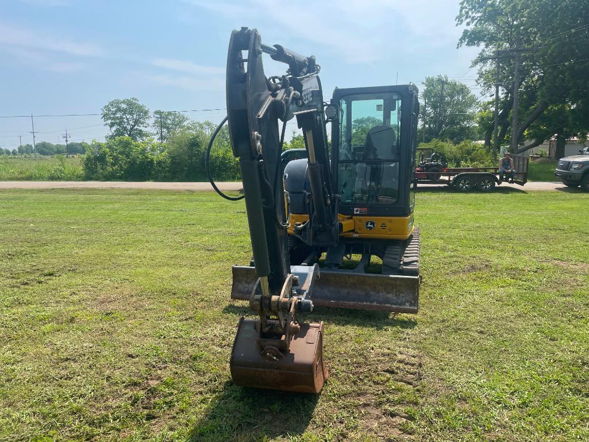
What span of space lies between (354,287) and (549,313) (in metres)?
2.24

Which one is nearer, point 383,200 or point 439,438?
point 439,438

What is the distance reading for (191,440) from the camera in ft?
9.98

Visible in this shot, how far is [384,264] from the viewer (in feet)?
18.6

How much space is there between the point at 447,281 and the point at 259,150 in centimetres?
434

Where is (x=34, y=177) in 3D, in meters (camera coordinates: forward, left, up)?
(31.38, 18.27, 3.06)

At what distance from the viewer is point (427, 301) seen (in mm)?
5586

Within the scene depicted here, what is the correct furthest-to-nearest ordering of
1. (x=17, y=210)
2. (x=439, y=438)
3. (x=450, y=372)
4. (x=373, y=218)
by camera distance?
1. (x=17, y=210)
2. (x=373, y=218)
3. (x=450, y=372)
4. (x=439, y=438)

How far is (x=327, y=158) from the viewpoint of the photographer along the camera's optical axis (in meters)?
5.26

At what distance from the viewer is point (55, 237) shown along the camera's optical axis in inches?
382

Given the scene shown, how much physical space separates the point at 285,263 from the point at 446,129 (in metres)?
58.9

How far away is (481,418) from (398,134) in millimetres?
3528

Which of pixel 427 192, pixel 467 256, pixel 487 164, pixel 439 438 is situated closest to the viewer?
pixel 439 438

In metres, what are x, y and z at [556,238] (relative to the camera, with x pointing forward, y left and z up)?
(9.09, -5.33, -0.36)

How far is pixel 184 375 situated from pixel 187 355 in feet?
1.20

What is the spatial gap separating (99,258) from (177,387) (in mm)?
4893

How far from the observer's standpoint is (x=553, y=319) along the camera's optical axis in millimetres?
4969

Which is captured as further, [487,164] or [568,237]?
[487,164]

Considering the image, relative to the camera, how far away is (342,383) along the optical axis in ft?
12.2

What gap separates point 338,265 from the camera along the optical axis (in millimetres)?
5863

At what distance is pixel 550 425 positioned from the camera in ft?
10.3

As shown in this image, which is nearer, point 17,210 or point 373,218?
point 373,218

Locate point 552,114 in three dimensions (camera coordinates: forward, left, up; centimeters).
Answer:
(3050, -1760, 729)
